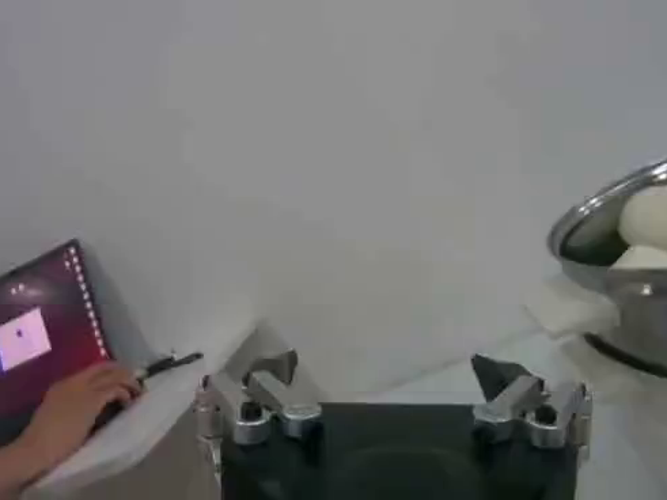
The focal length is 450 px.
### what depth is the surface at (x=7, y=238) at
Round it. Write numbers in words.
eighty-nine centimetres

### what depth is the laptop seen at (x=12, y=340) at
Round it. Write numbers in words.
eighty-seven centimetres

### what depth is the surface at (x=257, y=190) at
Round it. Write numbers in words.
seventy-four centimetres

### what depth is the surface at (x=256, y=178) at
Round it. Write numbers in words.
seventy-four centimetres

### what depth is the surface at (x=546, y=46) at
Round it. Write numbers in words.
fifty-nine centimetres

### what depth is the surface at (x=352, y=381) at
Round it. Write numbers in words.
seventy-six centimetres

